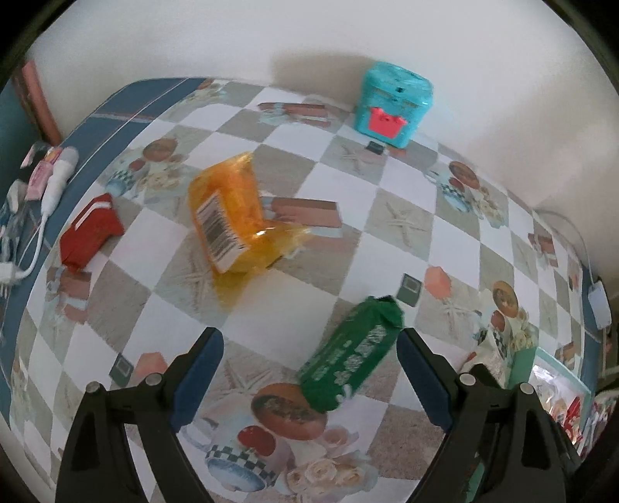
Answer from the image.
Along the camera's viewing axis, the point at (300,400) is 143 millimetres out.
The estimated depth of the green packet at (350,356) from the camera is 119 millimetres.
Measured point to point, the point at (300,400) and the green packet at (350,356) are 56 millimetres apart.
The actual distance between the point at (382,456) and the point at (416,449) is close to 31 millimetres.
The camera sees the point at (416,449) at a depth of 131 millimetres.
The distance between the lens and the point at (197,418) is 127 millimetres.
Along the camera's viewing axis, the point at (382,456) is 128 millimetres out.
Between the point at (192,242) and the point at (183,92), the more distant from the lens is the point at (183,92).
